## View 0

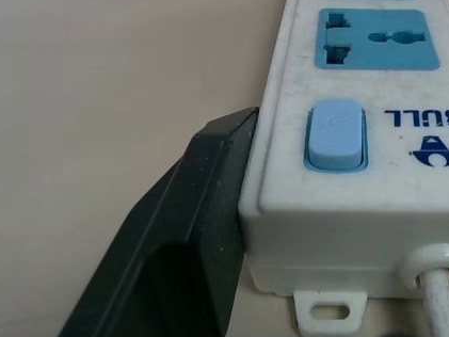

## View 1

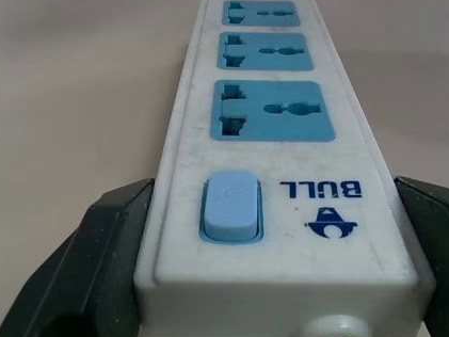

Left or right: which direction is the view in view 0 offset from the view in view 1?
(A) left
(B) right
(A)
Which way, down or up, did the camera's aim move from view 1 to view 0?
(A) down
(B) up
(A)
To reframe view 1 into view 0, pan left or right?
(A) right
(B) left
(B)
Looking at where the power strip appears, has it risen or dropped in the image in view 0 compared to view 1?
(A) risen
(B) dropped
(A)
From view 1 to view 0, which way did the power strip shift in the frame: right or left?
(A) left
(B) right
(B)
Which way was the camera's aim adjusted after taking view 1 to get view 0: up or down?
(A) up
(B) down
(B)
